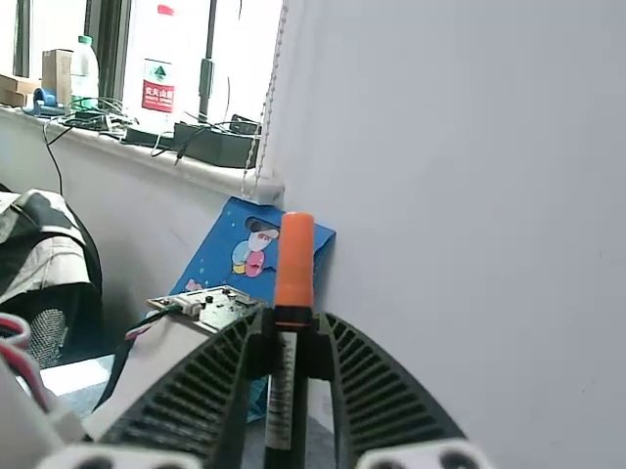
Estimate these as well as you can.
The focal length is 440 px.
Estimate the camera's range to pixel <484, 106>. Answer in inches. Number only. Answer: 15.6
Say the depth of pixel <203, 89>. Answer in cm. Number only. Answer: 92.8
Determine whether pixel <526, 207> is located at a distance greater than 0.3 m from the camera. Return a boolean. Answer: true
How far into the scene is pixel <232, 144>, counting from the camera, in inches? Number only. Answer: 25.2
